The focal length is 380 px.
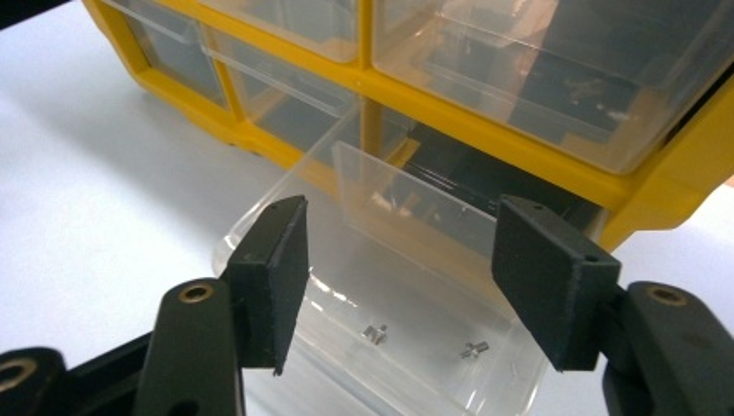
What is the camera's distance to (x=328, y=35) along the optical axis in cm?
17.1

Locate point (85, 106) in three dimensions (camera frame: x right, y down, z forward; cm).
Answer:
(-25.6, -9.2, 34.1)

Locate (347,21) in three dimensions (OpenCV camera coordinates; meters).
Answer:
(-0.008, -0.080, 0.161)

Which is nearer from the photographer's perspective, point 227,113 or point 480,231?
point 480,231

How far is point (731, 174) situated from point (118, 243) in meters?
0.319

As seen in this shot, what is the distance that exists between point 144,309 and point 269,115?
15.0 cm

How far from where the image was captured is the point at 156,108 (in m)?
0.339

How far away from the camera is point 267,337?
0.073 meters

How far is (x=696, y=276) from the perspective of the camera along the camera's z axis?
24.4 cm

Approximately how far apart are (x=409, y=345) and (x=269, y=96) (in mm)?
179

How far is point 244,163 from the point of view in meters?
0.302

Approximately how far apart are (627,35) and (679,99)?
0.079 ft

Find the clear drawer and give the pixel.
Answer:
(405, 285)

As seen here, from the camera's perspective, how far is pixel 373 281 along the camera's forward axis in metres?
0.243

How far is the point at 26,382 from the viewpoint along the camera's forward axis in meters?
0.051

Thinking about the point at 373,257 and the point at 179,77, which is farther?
the point at 179,77

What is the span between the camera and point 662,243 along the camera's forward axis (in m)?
0.257

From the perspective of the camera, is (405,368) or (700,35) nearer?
(700,35)
